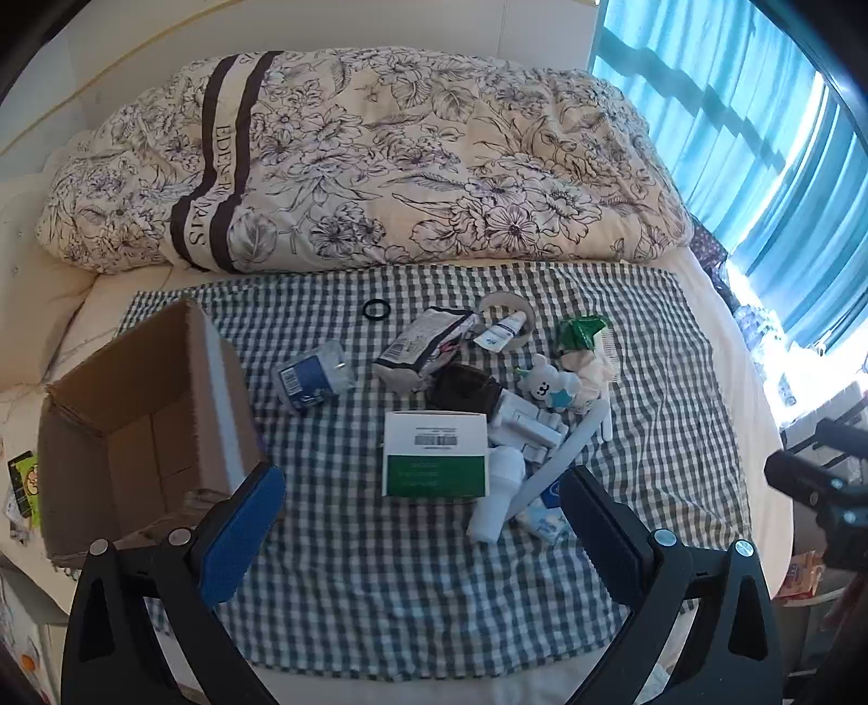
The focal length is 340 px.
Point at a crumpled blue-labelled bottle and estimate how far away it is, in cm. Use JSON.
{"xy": [315, 375], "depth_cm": 34.0}
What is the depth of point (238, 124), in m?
0.457
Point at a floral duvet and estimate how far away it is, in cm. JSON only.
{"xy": [380, 158], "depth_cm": 48.9}
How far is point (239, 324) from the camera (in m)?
0.431
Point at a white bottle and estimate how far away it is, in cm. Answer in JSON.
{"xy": [497, 502], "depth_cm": 29.4}
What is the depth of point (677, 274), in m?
0.475
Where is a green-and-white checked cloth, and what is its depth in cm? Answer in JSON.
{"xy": [348, 597], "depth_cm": 26.5}
